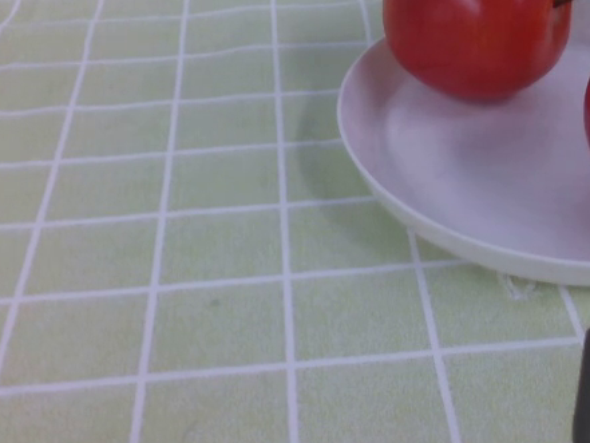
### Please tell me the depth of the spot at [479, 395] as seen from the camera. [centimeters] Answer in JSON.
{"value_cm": 24}

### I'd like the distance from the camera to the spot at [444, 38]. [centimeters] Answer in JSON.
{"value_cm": 32}

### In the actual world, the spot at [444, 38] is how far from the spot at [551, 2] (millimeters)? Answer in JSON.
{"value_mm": 44}

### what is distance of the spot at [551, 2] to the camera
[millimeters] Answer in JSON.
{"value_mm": 314}

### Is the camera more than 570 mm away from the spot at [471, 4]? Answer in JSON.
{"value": false}

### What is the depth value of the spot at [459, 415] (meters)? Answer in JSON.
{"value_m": 0.24}

